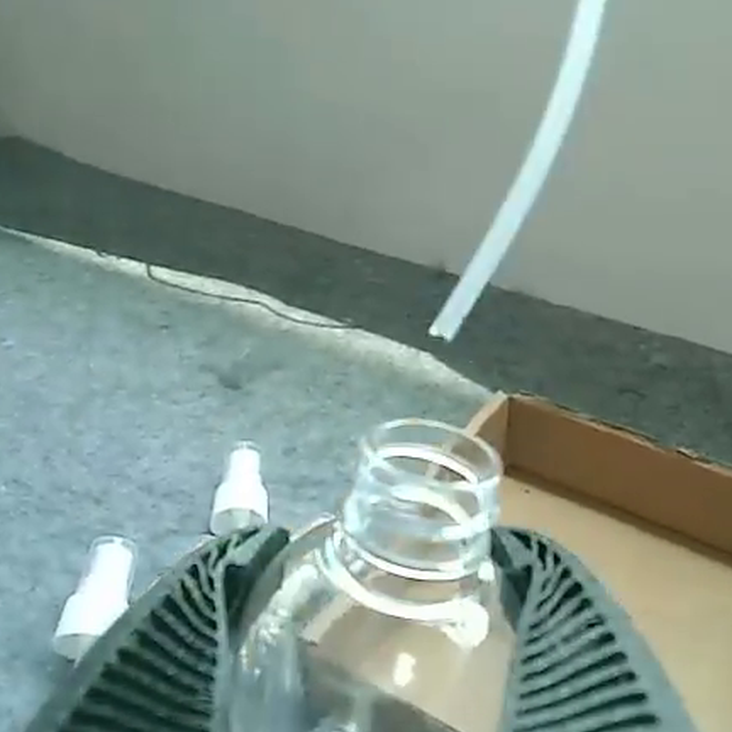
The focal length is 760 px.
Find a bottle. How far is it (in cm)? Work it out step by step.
Position in the image: (378, 637)
Opposite edges: (246, 607), (500, 607)
Apparent size = 500 - 246 = 254 px
Actual size ≈ 3.5 cm
Distance from the camera = focal length · actual size / apparent size = 760 · 3.5 / 254 = 10.5 cm
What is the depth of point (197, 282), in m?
0.494
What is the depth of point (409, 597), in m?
0.102
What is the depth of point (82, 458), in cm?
35.5
